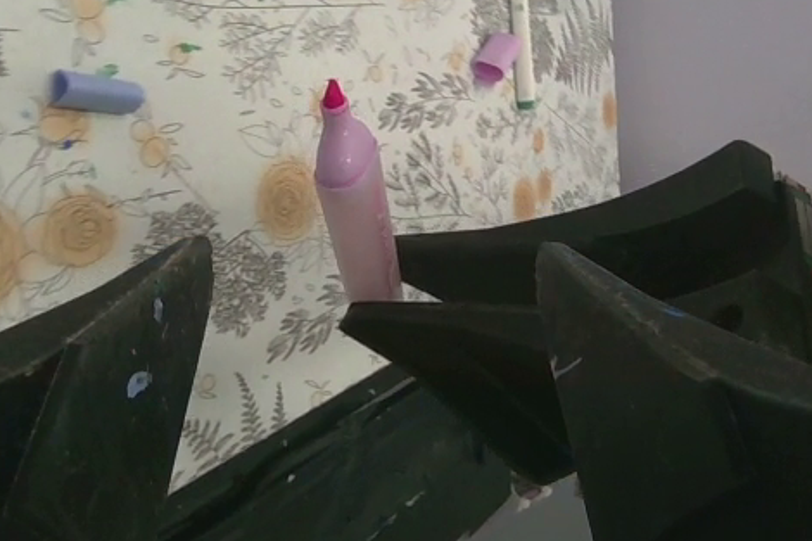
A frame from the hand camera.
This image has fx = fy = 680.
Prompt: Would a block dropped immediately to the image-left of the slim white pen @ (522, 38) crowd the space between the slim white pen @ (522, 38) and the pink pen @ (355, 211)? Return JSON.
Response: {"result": "yes"}

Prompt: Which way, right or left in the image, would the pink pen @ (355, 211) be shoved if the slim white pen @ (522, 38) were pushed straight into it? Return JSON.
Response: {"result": "left"}

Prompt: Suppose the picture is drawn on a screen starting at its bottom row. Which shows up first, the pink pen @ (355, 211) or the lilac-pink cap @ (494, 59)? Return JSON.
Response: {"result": "the pink pen"}

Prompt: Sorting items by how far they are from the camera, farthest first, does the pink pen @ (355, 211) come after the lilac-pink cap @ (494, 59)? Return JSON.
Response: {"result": "yes"}

